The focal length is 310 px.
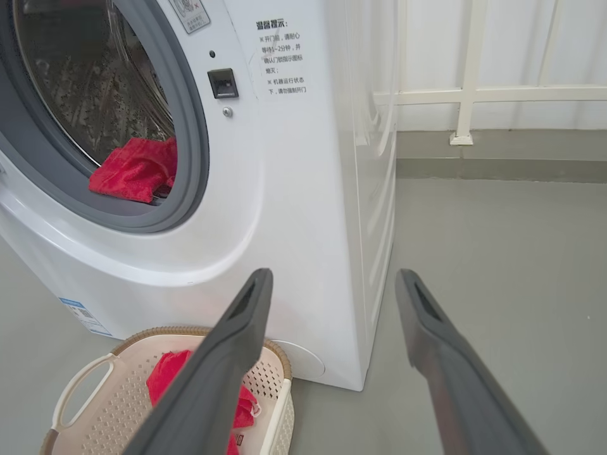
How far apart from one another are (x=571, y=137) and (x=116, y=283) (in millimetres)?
1239

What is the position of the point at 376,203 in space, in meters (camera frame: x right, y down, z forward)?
(0.101, -0.032, 0.426)

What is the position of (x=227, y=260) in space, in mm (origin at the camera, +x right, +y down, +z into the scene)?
(-89, 39, 367)

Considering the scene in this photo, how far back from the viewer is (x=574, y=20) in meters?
0.746

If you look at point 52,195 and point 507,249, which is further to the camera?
point 507,249

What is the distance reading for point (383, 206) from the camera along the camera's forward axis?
49.7 cm

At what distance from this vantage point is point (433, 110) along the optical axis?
3.272ft

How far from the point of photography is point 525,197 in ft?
2.594

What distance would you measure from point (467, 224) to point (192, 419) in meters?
0.818

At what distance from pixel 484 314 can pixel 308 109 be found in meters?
0.523

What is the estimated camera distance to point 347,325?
0.363 meters

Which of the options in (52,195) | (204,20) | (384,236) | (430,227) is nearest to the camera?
(204,20)

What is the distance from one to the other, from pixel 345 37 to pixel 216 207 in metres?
0.208

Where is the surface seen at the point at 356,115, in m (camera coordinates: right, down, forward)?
(0.047, -0.099, 0.273)

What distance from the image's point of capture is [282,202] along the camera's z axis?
0.280m

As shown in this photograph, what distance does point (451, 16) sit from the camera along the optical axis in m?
0.819

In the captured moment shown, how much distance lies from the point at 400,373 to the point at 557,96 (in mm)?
892

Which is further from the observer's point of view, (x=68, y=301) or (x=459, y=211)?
(x=459, y=211)

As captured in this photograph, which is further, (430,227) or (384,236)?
(430,227)

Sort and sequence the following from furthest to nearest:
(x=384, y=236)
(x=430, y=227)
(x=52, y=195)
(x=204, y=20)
(x=430, y=227) → (x=384, y=236) → (x=52, y=195) → (x=204, y=20)

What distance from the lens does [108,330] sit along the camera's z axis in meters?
0.624

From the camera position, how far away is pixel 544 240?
65.8cm

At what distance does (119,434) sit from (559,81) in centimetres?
130.1
